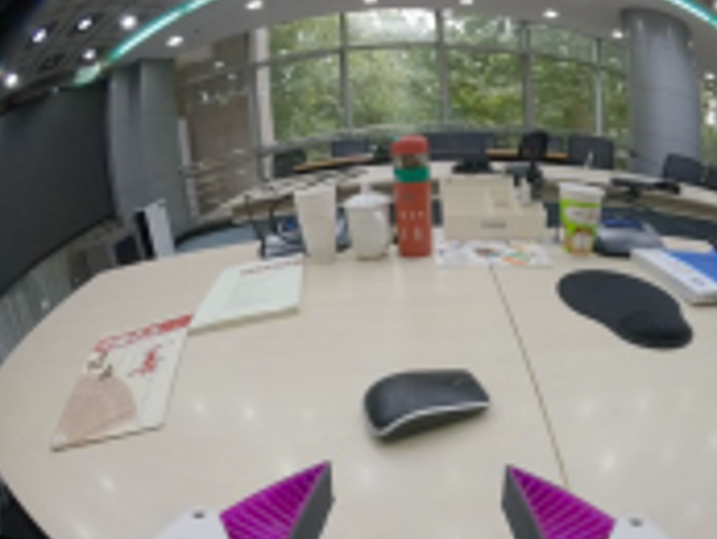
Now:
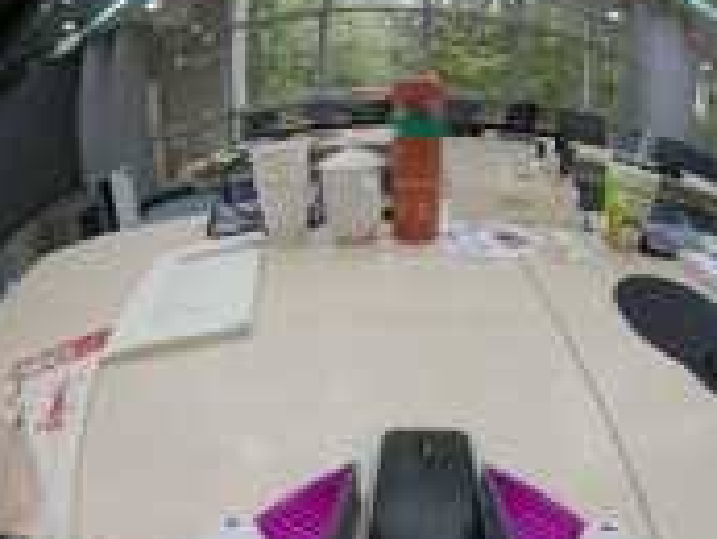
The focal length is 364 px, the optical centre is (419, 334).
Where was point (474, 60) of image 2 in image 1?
[492, 89]
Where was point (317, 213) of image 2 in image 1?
[343, 240]
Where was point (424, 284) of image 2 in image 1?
[416, 282]
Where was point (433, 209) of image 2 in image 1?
[425, 233]
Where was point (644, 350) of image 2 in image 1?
[569, 316]
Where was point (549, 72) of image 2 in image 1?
[565, 97]
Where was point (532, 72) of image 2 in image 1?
[550, 98]
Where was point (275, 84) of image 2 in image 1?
[300, 121]
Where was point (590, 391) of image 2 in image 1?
[515, 337]
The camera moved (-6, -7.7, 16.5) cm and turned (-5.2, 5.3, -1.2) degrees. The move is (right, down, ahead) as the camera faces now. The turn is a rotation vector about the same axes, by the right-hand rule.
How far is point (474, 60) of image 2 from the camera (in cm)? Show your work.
Match in image 1: (492, 89)
Lens distortion: too large to triangulate
Estimated depth ≈ 393.4 cm
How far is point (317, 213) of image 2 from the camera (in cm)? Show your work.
Match in image 1: (343, 240)
Lens distortion: too large to triangulate
Estimated depth ≈ 53.1 cm
